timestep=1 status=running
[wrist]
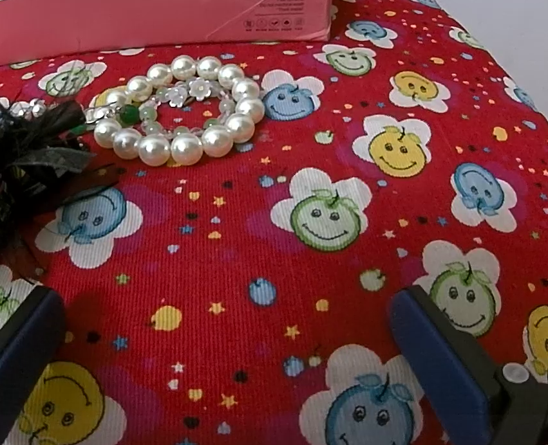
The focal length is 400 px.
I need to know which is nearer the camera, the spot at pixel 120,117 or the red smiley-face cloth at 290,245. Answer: The red smiley-face cloth at 290,245
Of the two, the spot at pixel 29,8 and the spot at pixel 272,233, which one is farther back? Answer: The spot at pixel 29,8
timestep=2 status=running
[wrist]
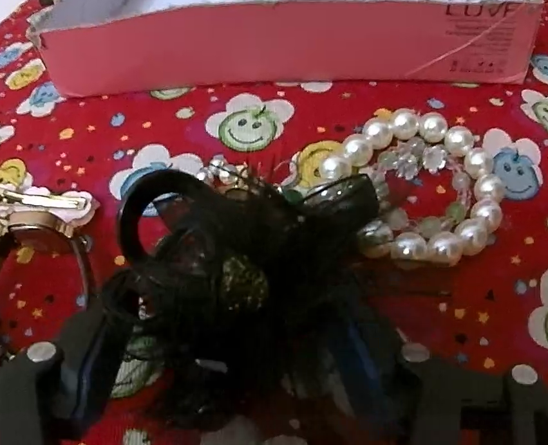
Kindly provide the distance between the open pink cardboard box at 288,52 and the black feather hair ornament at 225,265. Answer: 12.4 cm
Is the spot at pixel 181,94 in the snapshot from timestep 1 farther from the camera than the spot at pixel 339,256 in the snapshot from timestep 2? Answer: Yes
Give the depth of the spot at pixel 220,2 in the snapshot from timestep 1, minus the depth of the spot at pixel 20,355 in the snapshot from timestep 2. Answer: 12.9 cm
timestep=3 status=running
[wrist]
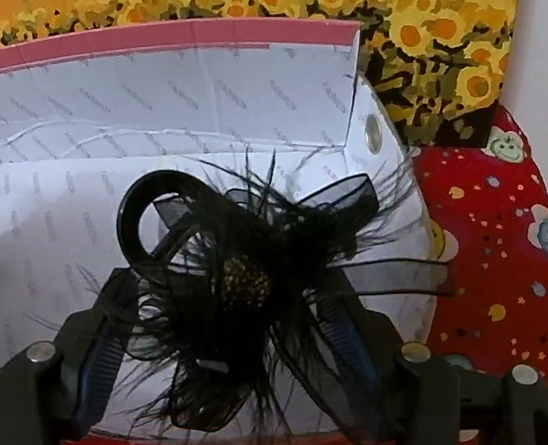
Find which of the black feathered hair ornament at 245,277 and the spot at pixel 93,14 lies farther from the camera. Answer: The spot at pixel 93,14
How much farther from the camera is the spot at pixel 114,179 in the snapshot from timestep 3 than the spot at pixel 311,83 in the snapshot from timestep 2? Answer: 2.9 cm
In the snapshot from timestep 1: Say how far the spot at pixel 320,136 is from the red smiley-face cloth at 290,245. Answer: 6.2 cm
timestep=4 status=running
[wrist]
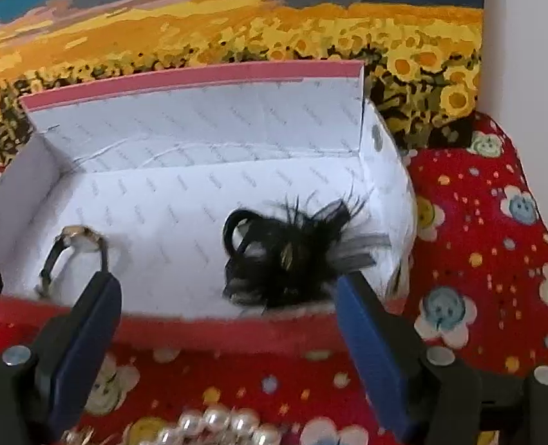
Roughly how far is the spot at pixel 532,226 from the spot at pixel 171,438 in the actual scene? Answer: 26.6 cm
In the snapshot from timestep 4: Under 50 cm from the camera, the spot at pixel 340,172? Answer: Yes
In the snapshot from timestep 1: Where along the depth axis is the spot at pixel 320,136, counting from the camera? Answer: 17.5 cm
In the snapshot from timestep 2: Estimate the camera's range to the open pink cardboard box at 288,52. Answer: 17.6 cm
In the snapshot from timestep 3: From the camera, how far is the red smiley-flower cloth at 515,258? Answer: 18.1 cm
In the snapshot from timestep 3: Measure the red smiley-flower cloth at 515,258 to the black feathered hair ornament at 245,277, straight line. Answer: 15.9 cm
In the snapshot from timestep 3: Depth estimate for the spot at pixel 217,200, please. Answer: 10.4 cm
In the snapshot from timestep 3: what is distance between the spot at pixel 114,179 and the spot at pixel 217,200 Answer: 14.5 cm
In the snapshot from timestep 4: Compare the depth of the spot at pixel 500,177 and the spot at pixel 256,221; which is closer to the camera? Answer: The spot at pixel 256,221
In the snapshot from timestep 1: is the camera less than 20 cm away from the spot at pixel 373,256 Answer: Yes
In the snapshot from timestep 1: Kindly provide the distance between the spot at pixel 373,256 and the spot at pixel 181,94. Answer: 11.9 cm
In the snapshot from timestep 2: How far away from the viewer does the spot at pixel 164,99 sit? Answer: 19.6 cm
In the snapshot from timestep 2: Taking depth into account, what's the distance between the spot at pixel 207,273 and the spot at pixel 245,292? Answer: 1.0 cm
